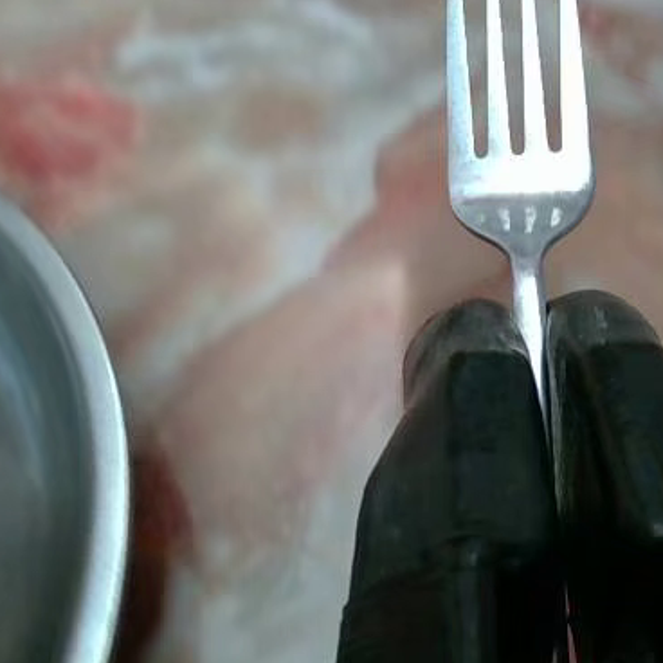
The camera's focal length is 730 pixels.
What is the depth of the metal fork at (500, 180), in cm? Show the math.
True span: about 2.4 cm
Edge pixels: (449, 182), (593, 178)
Apparent span = sqrt((593 - 449)^2 + (182 - 178)^2) = 144 px
Depth = focal length * true span / apparent span = 730 * 2.4 / 144 = 12.2 cm
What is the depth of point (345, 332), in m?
0.166
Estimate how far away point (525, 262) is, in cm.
11.7
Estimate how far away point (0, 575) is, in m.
0.129
